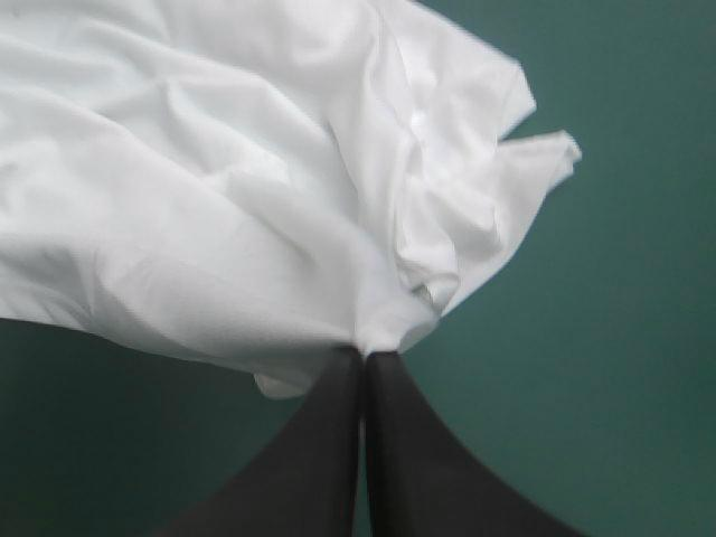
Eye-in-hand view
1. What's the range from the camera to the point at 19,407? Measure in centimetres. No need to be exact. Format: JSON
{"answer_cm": 28}
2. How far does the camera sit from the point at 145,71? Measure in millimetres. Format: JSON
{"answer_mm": 275}
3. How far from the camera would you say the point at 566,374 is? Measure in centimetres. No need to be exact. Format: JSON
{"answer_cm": 31}
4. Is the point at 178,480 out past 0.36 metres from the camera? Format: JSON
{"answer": false}
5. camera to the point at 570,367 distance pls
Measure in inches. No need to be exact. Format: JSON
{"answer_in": 12}
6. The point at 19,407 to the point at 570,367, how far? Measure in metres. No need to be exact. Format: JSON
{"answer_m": 0.29}
